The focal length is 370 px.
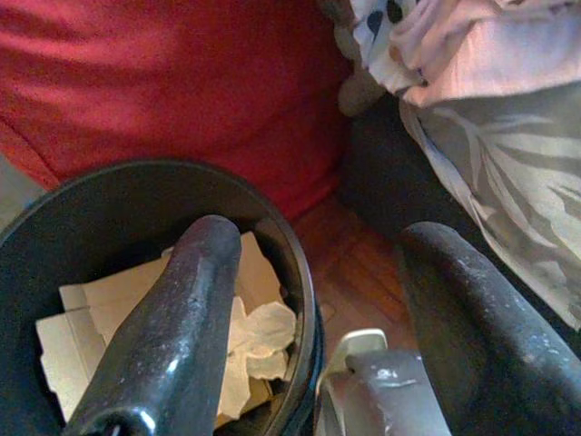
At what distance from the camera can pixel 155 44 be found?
11.35 inches

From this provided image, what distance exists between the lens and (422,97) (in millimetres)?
276

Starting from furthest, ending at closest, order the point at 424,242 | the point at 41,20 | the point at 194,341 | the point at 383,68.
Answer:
1. the point at 383,68
2. the point at 41,20
3. the point at 424,242
4. the point at 194,341

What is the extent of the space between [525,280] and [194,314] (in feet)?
1.337

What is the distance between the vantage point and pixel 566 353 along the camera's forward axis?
57mm

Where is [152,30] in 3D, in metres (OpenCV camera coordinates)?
(-0.107, -0.144, 0.279)

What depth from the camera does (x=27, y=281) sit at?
34.8 centimetres

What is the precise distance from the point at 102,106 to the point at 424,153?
0.314 metres

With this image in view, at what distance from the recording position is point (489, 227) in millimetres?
363

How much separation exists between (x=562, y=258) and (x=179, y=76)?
0.375 metres

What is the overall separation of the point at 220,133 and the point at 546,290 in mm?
373

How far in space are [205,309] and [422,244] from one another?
54 millimetres

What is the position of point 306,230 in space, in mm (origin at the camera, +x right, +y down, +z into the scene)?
(25, 22, 634)

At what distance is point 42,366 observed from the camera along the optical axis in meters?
0.355

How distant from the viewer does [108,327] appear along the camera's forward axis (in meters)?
0.408

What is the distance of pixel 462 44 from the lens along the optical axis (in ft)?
0.754

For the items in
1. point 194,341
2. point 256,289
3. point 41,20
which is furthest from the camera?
point 256,289

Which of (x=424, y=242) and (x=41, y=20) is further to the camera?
(x=41, y=20)

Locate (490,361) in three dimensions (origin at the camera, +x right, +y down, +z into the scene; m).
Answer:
(0.034, 0.025, 0.061)

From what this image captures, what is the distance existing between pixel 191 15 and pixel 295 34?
11.8 cm

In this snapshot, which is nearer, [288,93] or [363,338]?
[363,338]

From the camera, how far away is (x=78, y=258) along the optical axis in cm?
39.2

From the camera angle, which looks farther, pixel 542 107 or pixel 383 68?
pixel 383 68
